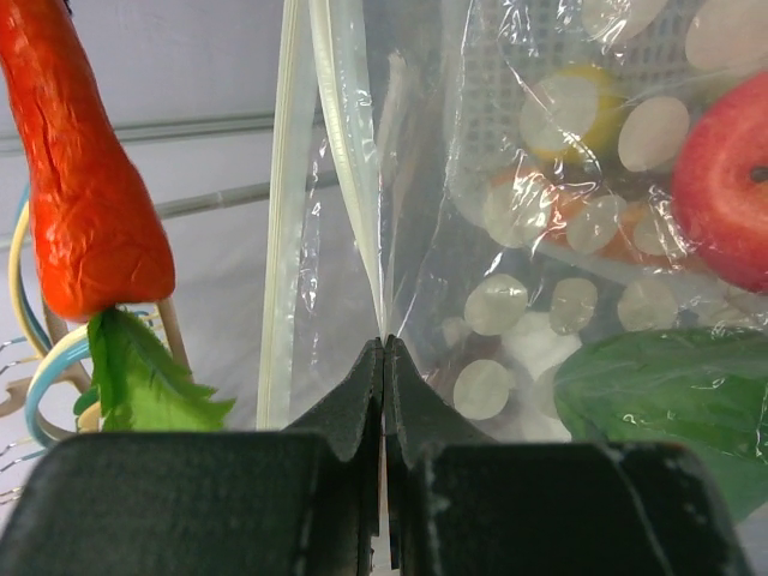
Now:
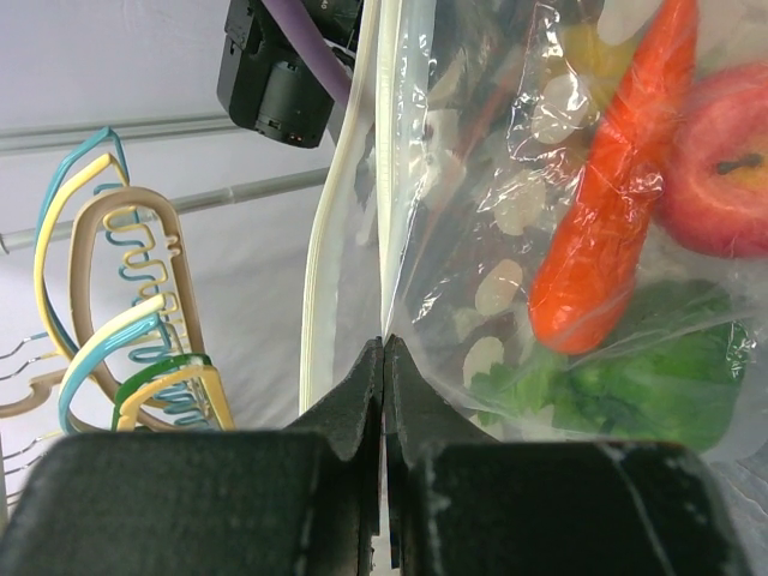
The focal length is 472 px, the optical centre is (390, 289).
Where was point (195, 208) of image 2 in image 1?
[182, 212]
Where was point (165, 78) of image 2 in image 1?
[160, 81]
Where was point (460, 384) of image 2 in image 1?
hidden
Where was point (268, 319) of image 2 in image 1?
[259, 324]
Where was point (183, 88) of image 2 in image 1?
[179, 91]
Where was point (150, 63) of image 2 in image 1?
[145, 65]
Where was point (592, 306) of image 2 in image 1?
hidden
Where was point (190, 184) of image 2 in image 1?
[185, 187]
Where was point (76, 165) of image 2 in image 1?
hidden
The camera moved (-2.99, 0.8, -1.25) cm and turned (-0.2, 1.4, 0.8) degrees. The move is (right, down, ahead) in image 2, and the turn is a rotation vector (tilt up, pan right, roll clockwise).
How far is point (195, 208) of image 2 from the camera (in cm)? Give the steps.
Same point in image 1: (182, 212)
Lens distortion: small
Without the rotation = (182, 212) rotated by (0.2, -1.4, -0.8) degrees = (167, 212)
Shift in x = 167 - 195 = -28 px
Pixels from centre = 167 - 390 = -223 px
Depth = (focal length * move right - pixels from centre * move ahead) / shift = (472 * (-2.99) - (-223) * (-1.25)) / (-28) = (-1411.28 - 278.75) / (-28) = -1690.03 / (-28) = 60.4 cm
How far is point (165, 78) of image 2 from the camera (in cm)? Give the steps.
Same point in image 1: (160, 81)
Lens distortion: small
Without the rotation = (160, 81) rotated by (0.2, -1.4, -0.8) degrees = (142, 80)
Shift in x = 142 - 165 = -23 px
Pixels from centre = 142 - 390 = -248 px
Depth = (focal length * move right - pixels from centre * move ahead) / shift = (472 * (-2.99) - (-248) * (-1.25)) / (-23) = (-1411.28 - 310) / (-23) = -1721.28 / (-23) = 74.8 cm
